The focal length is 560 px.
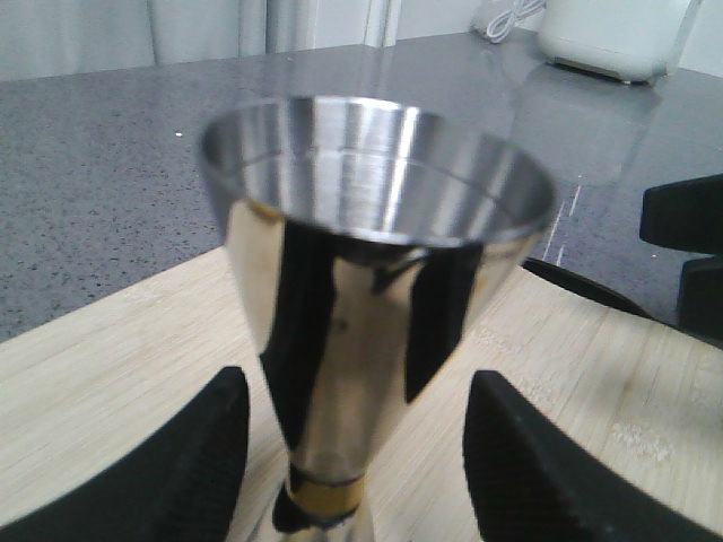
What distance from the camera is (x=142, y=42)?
0.55 m

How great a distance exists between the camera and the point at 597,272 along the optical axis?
336 millimetres

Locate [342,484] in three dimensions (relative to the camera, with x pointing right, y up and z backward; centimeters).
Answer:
(-0.3, -4.0, -9.5)

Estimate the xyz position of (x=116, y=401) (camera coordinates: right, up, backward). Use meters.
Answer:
(-0.077, -0.048, -0.177)

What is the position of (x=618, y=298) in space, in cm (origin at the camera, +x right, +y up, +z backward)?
(13.1, -2.6, -28.7)

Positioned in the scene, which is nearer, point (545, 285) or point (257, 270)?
point (257, 270)

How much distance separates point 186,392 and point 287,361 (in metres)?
0.13

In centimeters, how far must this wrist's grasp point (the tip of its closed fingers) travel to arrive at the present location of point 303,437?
3.3

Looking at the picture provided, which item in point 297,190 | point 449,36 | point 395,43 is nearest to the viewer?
point 297,190

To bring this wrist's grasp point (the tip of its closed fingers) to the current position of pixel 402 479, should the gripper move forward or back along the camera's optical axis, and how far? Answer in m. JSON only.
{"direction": "forward", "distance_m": 0.052}

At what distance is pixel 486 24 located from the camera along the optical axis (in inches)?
40.36

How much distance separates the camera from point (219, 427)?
8.9 cm

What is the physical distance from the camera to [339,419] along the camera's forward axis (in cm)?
7.9

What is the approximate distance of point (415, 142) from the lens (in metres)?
0.09

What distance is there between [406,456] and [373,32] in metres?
0.75

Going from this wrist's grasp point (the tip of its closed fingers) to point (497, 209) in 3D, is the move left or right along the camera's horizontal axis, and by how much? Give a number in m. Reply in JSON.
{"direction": "right", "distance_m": 0.020}

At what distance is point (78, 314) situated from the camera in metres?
0.21

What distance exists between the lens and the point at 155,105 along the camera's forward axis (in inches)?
18.38

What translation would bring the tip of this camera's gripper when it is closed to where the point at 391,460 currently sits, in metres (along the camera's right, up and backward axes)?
(0.009, -0.033, -0.057)

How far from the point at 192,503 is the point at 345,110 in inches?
2.35

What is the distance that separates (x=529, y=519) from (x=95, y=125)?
1.367 feet

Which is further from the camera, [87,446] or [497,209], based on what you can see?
[87,446]

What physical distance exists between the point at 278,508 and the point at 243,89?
491 mm

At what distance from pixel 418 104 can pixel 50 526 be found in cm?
57.3

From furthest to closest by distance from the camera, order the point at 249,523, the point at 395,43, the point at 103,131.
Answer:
the point at 395,43, the point at 103,131, the point at 249,523

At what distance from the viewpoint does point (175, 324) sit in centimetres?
21.2

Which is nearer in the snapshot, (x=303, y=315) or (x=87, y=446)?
(x=303, y=315)
